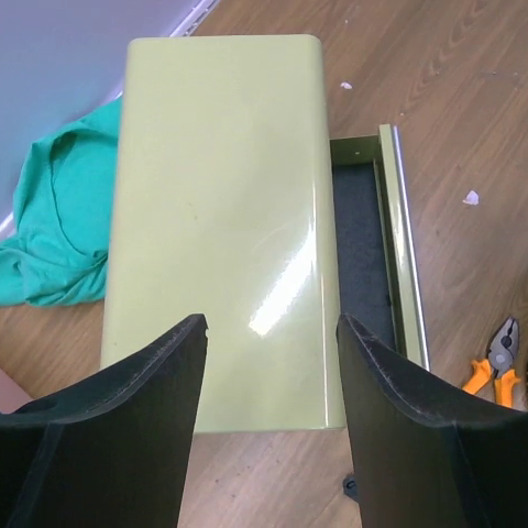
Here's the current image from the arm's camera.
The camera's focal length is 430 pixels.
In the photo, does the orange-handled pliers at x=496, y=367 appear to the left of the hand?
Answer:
No
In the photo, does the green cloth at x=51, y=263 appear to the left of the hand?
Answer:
Yes
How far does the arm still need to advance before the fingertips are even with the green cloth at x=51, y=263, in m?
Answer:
~0.210 m
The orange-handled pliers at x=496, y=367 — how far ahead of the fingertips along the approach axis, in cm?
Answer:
~10.3 cm
